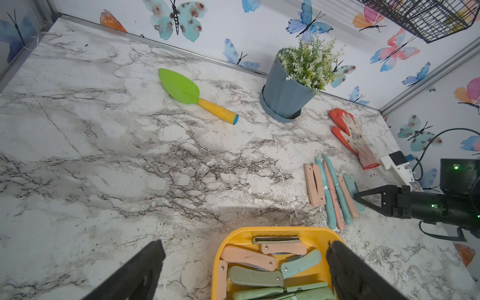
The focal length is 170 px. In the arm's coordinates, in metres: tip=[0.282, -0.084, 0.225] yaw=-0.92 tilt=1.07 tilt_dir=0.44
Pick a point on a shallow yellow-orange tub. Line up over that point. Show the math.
Shallow yellow-orange tub: pixel (315, 236)
Spot straight below the gripper: (193, 259)
Offset right in the image ≈ 0.214 m
Offset up in the image ≈ 0.034 m
Image right, in the arm's axes = (cos(yaw), sin(yaw)) = (cos(-0.92), sin(-0.92)) = (0.606, -0.796)
Image up, in the arm's axes = (-sin(yaw), cos(yaw)) = (0.796, 0.606)
Move = offset right * image right + offset up * image up = 0.214 * (0.606, -0.796) + 0.034 * (0.796, 0.606) = (0.157, -0.150) m
New position = tip + move = (0.282, -0.084) + (0.157, -0.150) = (0.439, -0.234) m
Distance to move = sqrt(0.157^2 + (-0.150)^2) = 0.217 m
Lined up to begin with (within 0.02 m)? 0.217 >= 0.02, so no
